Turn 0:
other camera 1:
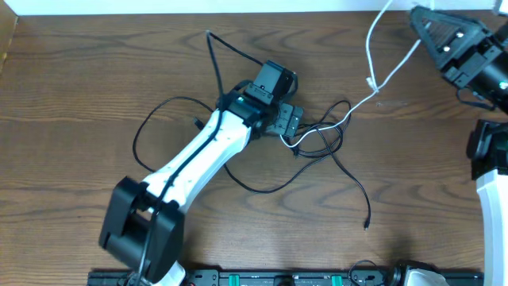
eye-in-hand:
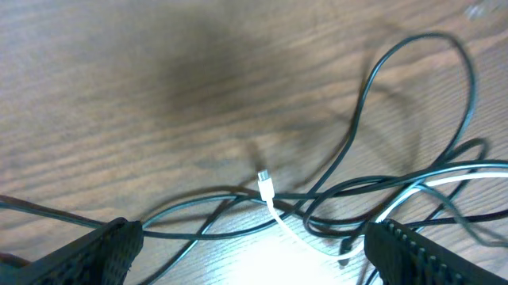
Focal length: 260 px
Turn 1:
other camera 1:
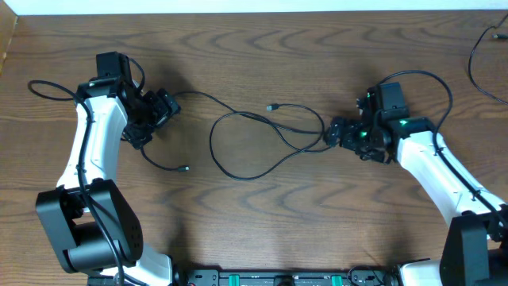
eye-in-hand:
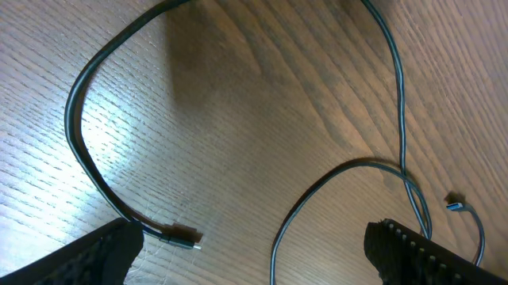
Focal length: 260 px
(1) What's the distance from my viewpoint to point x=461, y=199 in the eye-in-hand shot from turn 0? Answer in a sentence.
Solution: I'd say 24 cm.
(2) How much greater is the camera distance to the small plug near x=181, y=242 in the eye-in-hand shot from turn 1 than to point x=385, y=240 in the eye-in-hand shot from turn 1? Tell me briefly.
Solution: Something like 12 cm.
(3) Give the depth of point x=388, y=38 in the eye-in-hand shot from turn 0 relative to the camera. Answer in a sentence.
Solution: Point x=388, y=38 in the eye-in-hand shot from turn 0 sits about 25 cm away.
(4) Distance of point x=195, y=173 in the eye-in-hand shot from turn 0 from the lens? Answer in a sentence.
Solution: I'd say 23 cm.
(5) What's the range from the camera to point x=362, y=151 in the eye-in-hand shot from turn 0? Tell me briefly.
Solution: 24 cm from the camera.
